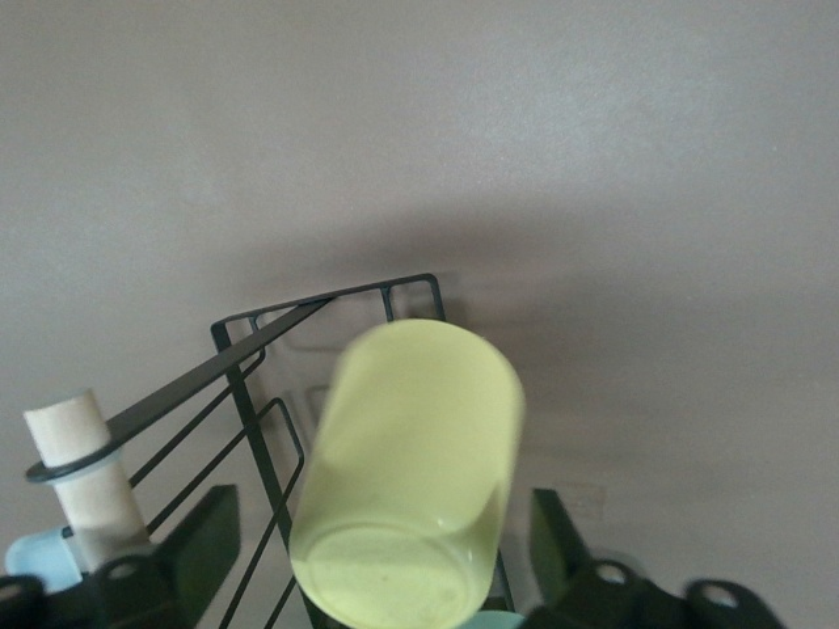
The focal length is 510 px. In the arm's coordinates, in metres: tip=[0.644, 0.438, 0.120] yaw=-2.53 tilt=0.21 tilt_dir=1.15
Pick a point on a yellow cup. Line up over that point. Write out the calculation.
Yellow cup: at (405, 457)
Where the gripper would land: (389, 501)
Error right in the picture ≈ 0.008 m
Error up in the picture ≈ 0.020 m
Picture right, in the arm's axes = (cos(yaw), sin(yaw)) = (cos(-2.53), sin(-2.53)) = (-0.819, -0.574)
Picture up, in the arm's axes = (-sin(yaw), cos(yaw)) = (0.574, -0.819)
Move = error right × picture right + error up × picture up = 0.008 × (-0.819, -0.574) + 0.020 × (0.574, -0.819) = (0.005, -0.021) m
New position = tip + move = (0.644, 0.438) + (0.005, -0.021) = (0.649, 0.417) m
Length of the move = √(0.005² + (-0.021)²) = 0.022 m
Lined up before the move (within 0.02 m)? 0.022 ≥ 0.02, so no
